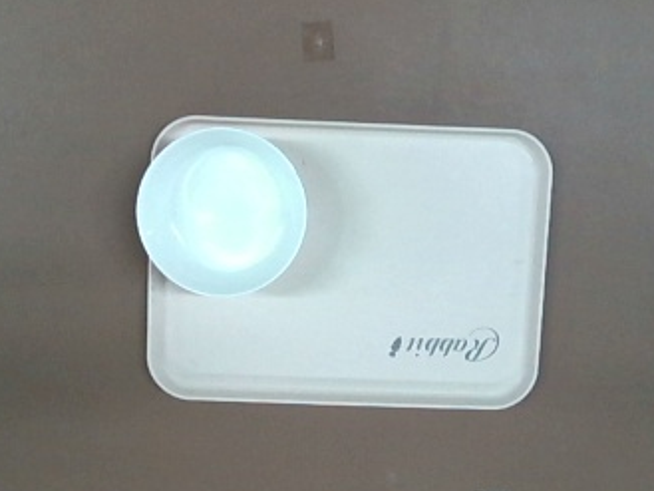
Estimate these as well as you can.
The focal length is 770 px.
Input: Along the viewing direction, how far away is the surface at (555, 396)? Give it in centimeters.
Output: 62.6 cm
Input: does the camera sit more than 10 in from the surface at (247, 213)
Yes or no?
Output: Yes
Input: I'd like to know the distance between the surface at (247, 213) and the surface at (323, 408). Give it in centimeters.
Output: 16.8 cm
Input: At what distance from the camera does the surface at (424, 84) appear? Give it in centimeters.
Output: 58.8 cm
